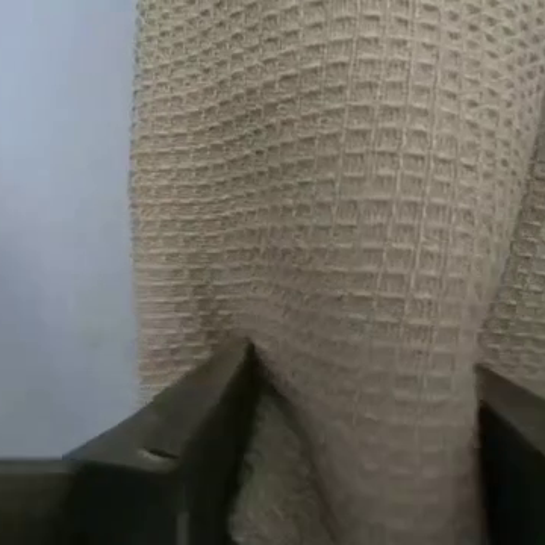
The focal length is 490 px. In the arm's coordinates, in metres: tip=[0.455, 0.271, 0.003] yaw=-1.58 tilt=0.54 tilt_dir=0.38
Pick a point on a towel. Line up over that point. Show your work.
Towel: pixel (359, 439)
Where the gripper would land: (337, 358)
Offset right in the image ≈ 0.007 m
Offset up in the image ≈ -0.012 m
Image right, in the arm's axes = (cos(yaw), sin(yaw)) = (cos(-1.58), sin(-1.58)) = (-0.009, -1.000)
Image up, in the arm's axes = (-sin(yaw), cos(yaw)) = (1.000, -0.009)
Move = offset right × image right + offset up × image up = 0.007 × (-0.009, -1.000) + (-0.012) × (1.000, -0.009) = (-0.012, -0.007) m
New position = tip + move = (0.455, 0.271) + (-0.012, -0.007) = (0.443, 0.264) m
Length of the move = √((-0.012)² + (-0.007)²) = 0.014 m
Lined up to begin with (within 0.02 m)? 0.014 < 0.02, so yes
